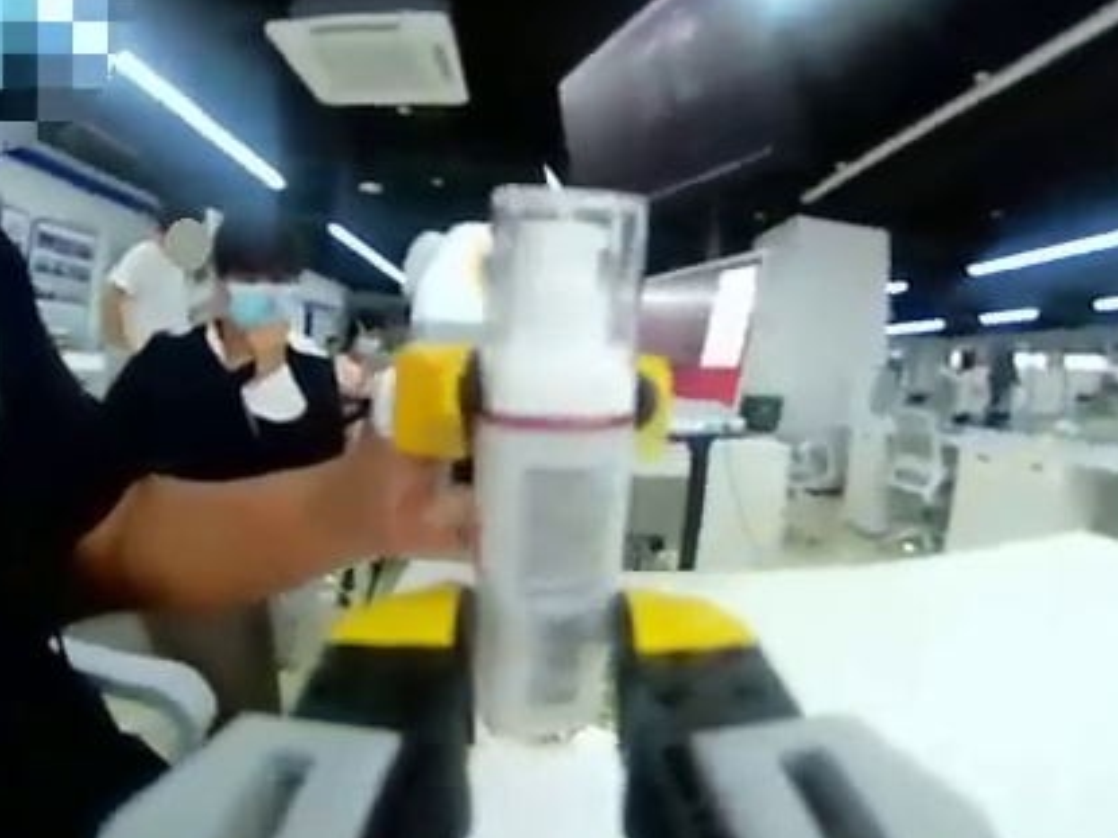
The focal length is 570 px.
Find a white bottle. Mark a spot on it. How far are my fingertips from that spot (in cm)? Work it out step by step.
Where the fingertips would meet: pixel (591, 576), depth ≈ 12.8 cm
White bottle: pixel (556, 435), depth ≈ 9.7 cm
Forward = object depth - fingertip depth = 9.7 - 12.8 = -3.1 cm
Right of the fingertips ≈ -0.9 cm
Down from the fingertips ≈ -4.0 cm
Total distance = √(forward² + right² + down²) = √((-3.1)² + (-0.9)² + (-4.0)²) = 5.1 cm
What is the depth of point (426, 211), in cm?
543.3
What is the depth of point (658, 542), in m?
2.148
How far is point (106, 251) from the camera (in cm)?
414.5
